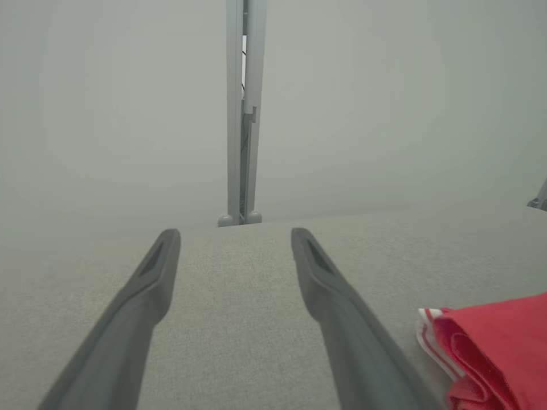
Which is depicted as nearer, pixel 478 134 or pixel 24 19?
pixel 24 19

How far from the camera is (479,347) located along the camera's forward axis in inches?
8.00

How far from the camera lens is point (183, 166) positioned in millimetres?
638

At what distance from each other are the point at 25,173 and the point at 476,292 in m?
0.808

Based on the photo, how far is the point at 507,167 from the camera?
0.915 m

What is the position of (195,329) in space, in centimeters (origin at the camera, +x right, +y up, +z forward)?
(-7.0, -11.2, 23.8)

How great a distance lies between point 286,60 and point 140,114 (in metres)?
0.332

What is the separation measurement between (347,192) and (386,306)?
551mm

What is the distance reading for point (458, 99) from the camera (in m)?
0.765

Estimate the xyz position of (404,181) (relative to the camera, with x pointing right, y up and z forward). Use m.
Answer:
(0.369, 0.066, 0.840)

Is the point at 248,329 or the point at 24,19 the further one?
the point at 24,19

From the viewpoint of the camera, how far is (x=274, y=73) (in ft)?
2.036

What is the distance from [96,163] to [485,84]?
97.2 cm

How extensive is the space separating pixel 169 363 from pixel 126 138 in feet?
1.690

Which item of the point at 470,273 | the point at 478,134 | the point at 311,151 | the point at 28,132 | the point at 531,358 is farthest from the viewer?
the point at 478,134

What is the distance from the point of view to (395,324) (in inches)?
10.35

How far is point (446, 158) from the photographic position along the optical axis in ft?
2.754

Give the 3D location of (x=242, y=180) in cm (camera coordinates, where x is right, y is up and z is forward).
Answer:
(-8.0, 6.3, 71.4)

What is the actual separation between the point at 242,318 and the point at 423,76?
72.9cm

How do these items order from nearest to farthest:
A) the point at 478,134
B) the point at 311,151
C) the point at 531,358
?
1. the point at 531,358
2. the point at 311,151
3. the point at 478,134

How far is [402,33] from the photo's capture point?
656mm

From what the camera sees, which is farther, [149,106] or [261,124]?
[261,124]

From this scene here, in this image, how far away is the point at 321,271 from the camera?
0.087m
